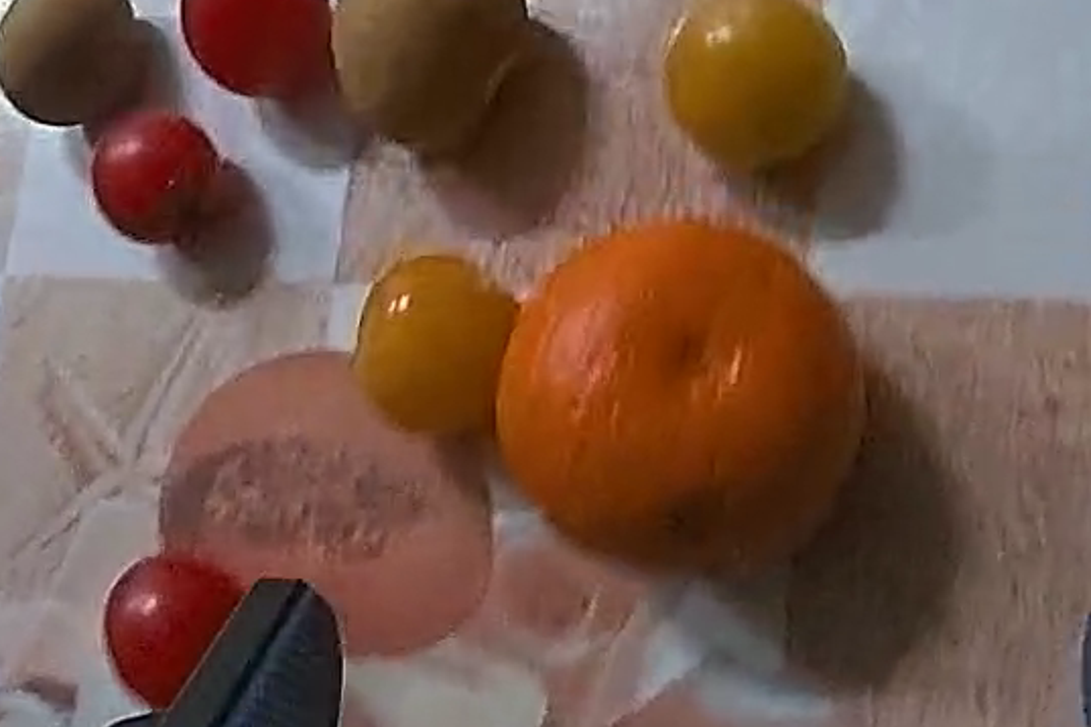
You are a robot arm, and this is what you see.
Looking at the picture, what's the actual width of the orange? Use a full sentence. The orange is roughly 3.8 centimeters across.
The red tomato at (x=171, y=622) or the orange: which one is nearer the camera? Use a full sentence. Between the red tomato at (x=171, y=622) and the orange, the one that comes first in depth is the orange.
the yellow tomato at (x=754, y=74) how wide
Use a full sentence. Side to side, the width of the yellow tomato at (x=754, y=74) is about 2.3 centimeters.
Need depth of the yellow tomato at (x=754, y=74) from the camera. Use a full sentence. The depth of the yellow tomato at (x=754, y=74) is 14.0 centimeters.
